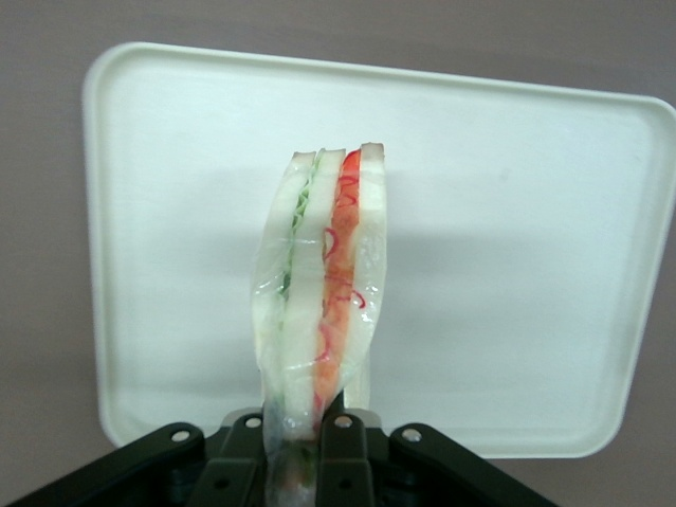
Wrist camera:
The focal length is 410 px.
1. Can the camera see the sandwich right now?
yes
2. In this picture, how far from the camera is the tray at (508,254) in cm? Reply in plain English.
The tray at (508,254) is at a depth of 28.6 centimetres.
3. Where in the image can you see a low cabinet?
There isn't a low cabinet in this view.
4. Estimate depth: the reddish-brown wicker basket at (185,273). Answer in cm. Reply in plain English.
I can't find the reddish-brown wicker basket in this picture.
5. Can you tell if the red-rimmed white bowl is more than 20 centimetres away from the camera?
There isn't a red-rimmed white bowl in this view.
